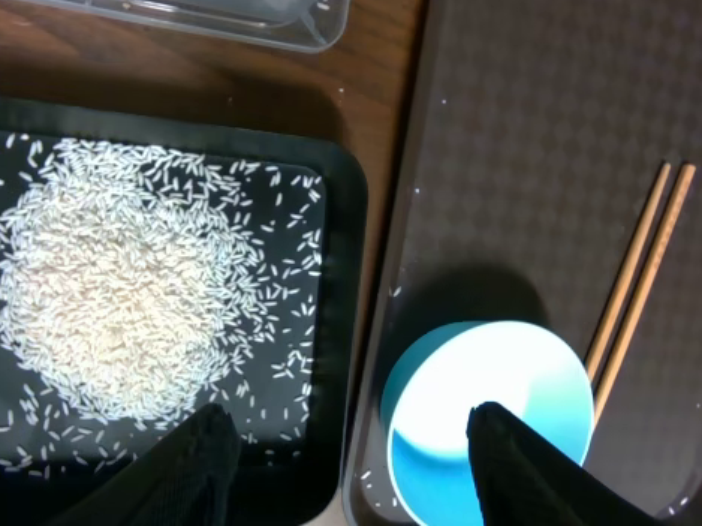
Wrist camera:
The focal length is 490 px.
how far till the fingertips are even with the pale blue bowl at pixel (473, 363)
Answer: 16.0 cm
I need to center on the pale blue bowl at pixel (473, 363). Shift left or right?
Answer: right
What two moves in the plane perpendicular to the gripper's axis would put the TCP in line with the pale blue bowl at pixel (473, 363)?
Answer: right 7.6 cm; down 11.1 cm
